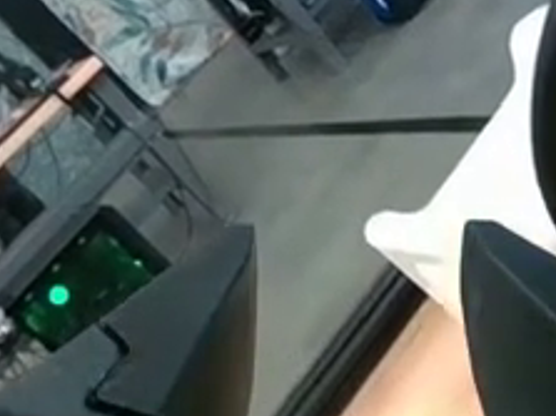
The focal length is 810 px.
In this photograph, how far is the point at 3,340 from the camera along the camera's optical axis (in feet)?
9.348

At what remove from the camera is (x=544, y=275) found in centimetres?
8.7

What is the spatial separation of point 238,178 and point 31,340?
1.168 meters

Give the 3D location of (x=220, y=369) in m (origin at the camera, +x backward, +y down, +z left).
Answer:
(-0.082, 0.016, 0.006)

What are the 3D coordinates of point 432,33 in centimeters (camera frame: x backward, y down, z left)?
(-321.5, -70.9, -62.7)

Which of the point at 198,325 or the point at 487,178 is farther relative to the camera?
the point at 487,178

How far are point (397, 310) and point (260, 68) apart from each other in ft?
13.560

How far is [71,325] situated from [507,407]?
2798mm

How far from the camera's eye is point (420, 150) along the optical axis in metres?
2.583

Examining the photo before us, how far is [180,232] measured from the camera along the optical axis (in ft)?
11.034

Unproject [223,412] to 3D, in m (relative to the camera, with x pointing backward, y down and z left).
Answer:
(-0.083, 0.020, 0.005)

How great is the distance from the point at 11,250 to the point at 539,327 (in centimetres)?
291.1

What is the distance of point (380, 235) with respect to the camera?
429mm

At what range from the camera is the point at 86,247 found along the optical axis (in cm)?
280.5

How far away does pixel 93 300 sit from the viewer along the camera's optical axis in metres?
2.799

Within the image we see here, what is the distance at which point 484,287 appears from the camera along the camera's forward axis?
0.312 feet

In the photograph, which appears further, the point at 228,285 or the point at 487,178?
the point at 487,178

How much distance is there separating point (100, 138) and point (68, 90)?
42.3 centimetres

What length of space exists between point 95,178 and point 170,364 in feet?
9.918

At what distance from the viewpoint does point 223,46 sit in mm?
5414
